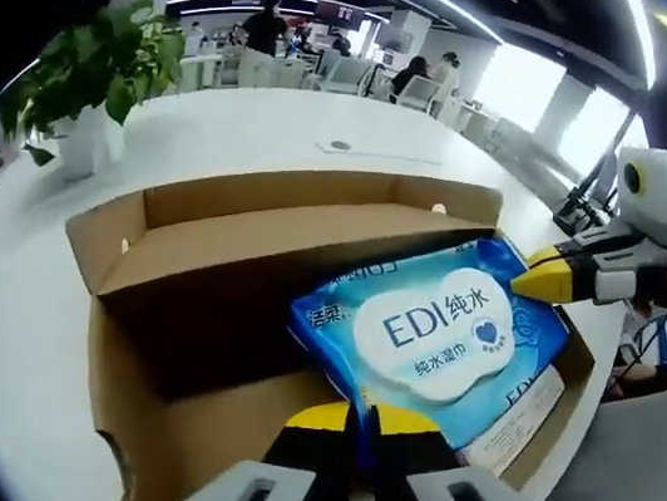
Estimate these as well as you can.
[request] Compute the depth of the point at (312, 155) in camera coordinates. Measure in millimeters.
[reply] 427 mm
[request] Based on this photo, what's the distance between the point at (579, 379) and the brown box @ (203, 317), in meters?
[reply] 0.263 m
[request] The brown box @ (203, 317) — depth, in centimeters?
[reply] 12.7 cm
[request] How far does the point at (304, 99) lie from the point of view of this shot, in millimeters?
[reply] 739 mm
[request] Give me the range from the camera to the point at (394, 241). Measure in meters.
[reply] 0.159 m
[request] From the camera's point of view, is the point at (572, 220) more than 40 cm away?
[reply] yes
